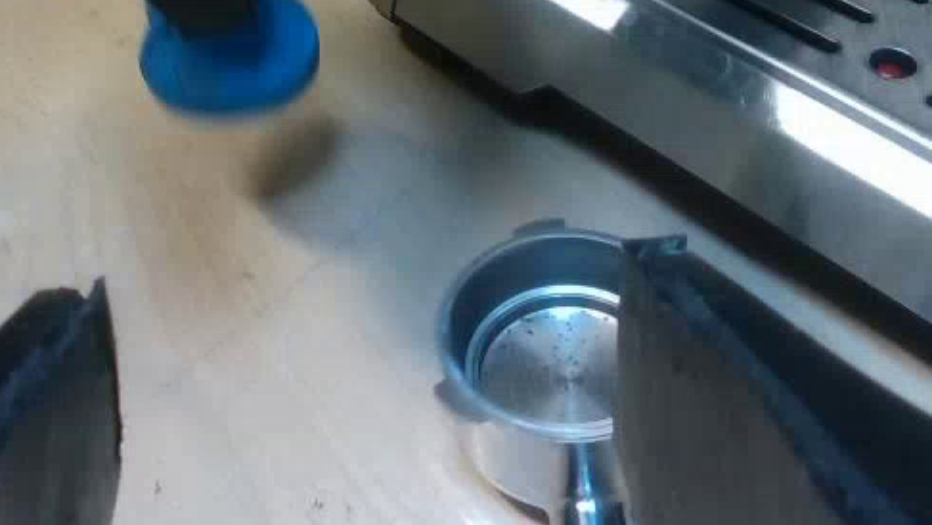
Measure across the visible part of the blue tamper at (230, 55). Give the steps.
True span ≈ 4.8 cm
Endpoints: (145, 79), (316, 31)
Span in pixels = √((316 − 145)² + (79 − 31)²) = 178 px
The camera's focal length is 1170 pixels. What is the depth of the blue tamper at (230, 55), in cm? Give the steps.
Depth = focal length × true span / span in pixels = 1170 × 4.8 / 178 = 31.6 cm
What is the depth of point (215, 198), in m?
0.359
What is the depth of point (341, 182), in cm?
35.7
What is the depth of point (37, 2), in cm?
43.6
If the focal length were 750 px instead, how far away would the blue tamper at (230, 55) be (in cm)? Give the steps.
Depth = focal length × true span / span in pixels = 750 × 4.8 / 178 = 20.2 cm
